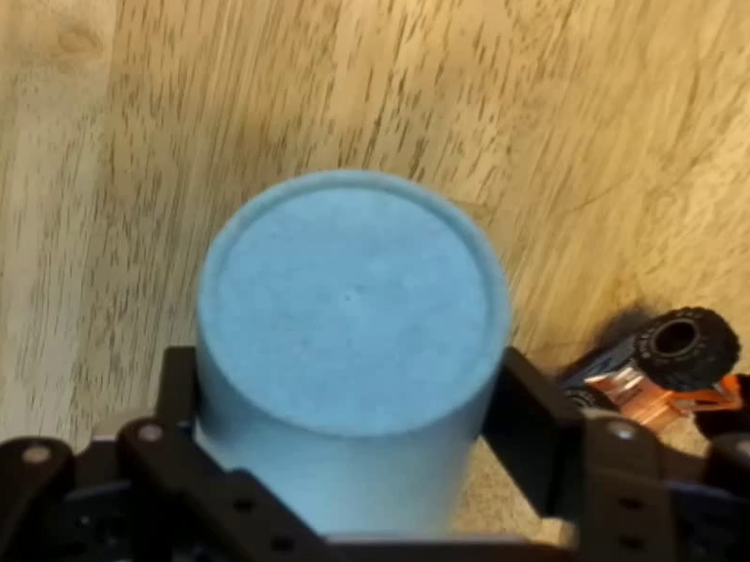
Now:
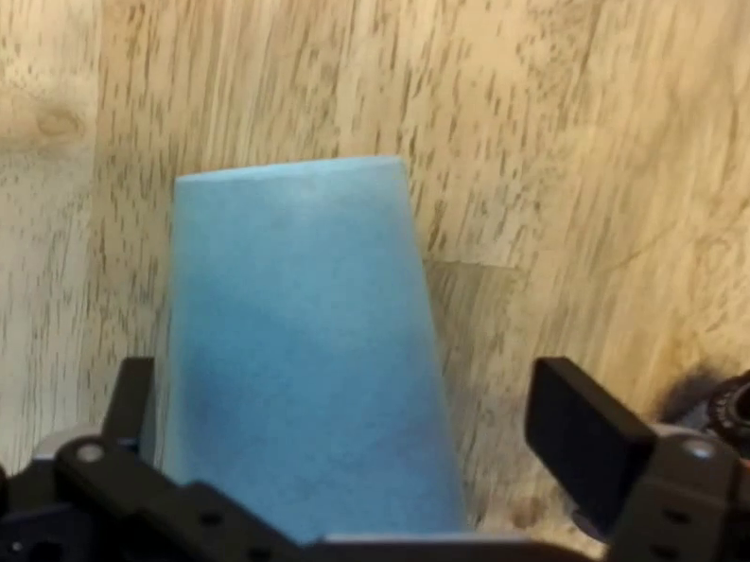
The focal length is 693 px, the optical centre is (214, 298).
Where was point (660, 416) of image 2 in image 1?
[595, 350]
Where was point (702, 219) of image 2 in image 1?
[654, 173]
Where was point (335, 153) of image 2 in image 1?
[330, 87]
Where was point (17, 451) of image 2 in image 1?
[24, 339]
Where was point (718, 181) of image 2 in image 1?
[673, 138]
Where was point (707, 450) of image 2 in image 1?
on the gripper
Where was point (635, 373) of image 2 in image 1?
[578, 306]
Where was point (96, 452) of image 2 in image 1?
on the gripper
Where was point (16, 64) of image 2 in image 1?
out of view
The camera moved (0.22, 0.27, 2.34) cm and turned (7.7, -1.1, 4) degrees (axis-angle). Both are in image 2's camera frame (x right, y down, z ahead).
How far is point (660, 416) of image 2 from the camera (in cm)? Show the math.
Match in image 1: (595, 350)
Lens distortion: small
Without the rotation = (595, 350) rotated by (-7.7, 1.1, -4) degrees = (625, 418)
Disparity in x = 625 - 660 = -35 px
Pixels from centre = 625 - 214 = 411 px
Depth = (focal length × move right - pixels from centre × move ahead) / disparity = (693 × 0.22 - 411 × 2.34) / (-35) = (152.46 - 961.74) / (-35) = -809.28 / (-35) = 23.1 cm
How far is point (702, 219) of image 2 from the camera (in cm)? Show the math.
Match in image 1: (654, 173)
Lens distortion: small
Without the rotation = (654, 173) rotated by (-7.7, 1.1, -4) degrees = (658, 236)
Disparity in x = 658 - 702 = -44 px
Pixels from centre = 658 - 214 = 444 px
Depth = (focal length × move right - pixels from centre × move ahead) / disparity = (693 × 0.22 - 444 × 2.34) / (-44) = (152.46 - 1038.96) / (-44) = -886.5 / (-44) = 20.1 cm
